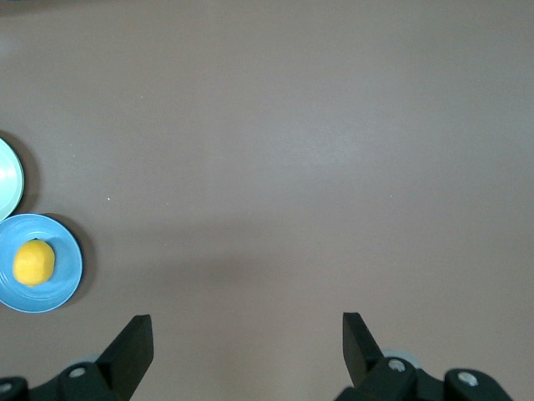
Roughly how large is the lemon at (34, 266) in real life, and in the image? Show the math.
Real size ~ 8.5 cm
Edges: (34, 240), (34, 286)
Size in the image = 286 - 240 = 46 px
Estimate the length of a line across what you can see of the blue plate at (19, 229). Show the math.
Real size ~ 19.2 cm
Edges: (41, 215), (41, 312)
Size in the image = 312 - 215 = 97 px
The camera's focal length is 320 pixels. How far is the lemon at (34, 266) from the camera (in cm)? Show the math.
Distance from the camera = focal length * real size / size in the image = 320 * 8.5 / 46 = 59.1 cm
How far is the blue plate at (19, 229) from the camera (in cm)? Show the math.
Distance from the camera = focal length * real size / size in the image = 320 * 19.2 / 97 = 63.3 cm
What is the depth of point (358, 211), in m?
0.633
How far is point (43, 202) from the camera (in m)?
0.638
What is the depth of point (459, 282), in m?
0.642
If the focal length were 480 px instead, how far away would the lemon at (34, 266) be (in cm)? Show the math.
Distance from the camera = focal length * real size / size in the image = 480 * 8.5 / 46 = 88.7 cm
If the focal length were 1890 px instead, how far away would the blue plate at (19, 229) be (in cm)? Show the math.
Distance from the camera = focal length * real size / size in the image = 1890 * 19.2 / 97 = 374.1 cm
